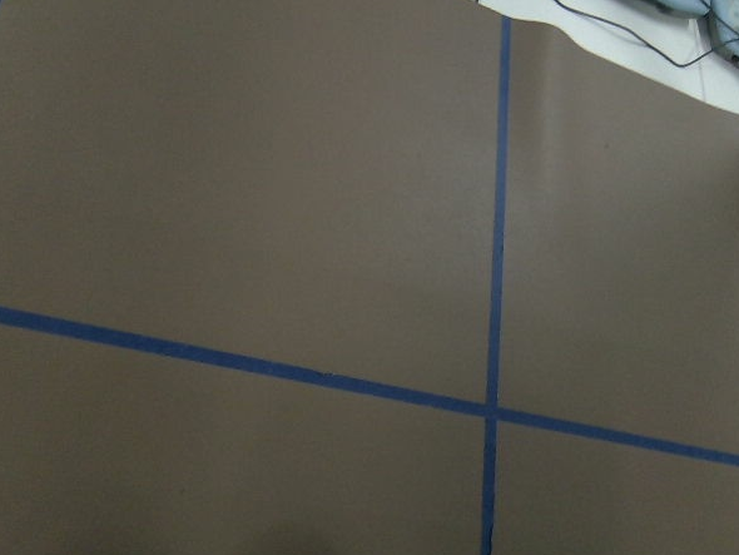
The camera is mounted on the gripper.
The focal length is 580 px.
* **camera depth of the spot at pixel 219,357:** 374mm
* **estimated depth of the spot at pixel 214,11:** 454mm
* **the spot at pixel 147,449 camera depth:** 343mm
* **farthest of the spot at pixel 423,79 and the spot at pixel 109,442:** The spot at pixel 423,79
* **point-to-point distance the spot at pixel 214,11–the spot at pixel 219,357:** 272mm
